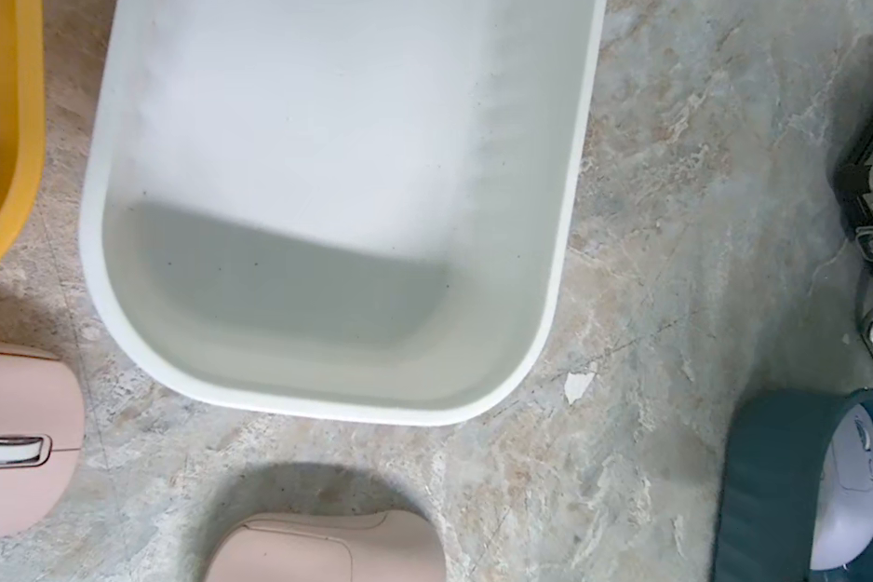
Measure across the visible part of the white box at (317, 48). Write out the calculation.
Actual size ≈ 16.3 cm
Opposite edges: (114, 15), (590, 94)
Size in the image = sqrt((590 - 114)^2 + (94 - 15)^2) = 483 px
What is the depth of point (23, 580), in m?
0.220
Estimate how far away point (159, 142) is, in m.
0.233
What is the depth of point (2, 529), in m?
0.199
